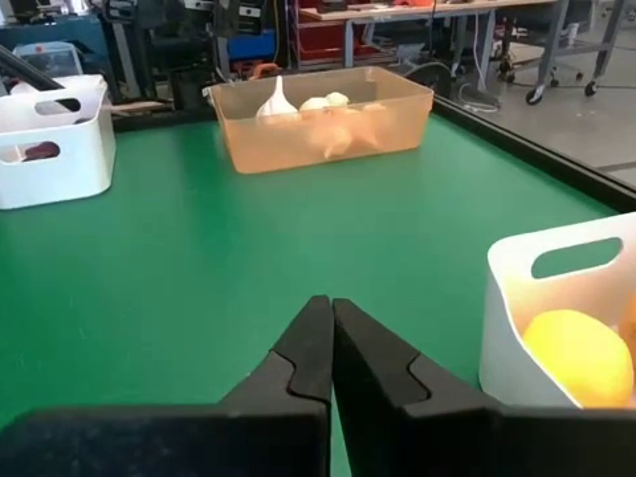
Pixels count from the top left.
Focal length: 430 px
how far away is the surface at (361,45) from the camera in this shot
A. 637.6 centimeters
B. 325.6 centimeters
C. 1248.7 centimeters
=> B
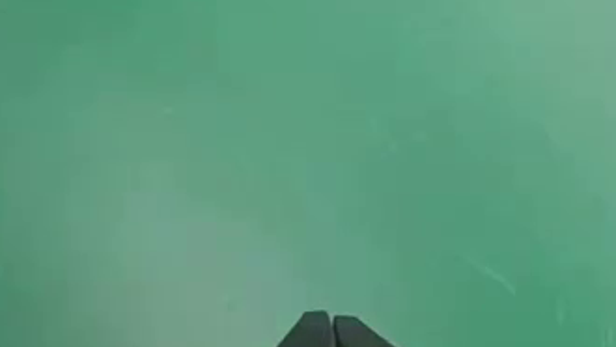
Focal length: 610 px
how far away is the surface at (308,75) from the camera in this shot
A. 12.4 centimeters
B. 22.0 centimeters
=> B
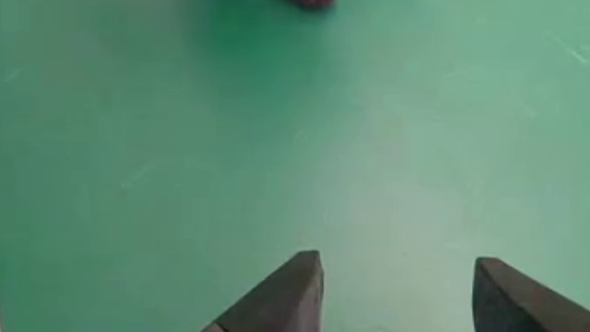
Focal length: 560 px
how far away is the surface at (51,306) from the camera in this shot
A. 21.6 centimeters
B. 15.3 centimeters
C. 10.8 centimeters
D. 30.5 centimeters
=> A
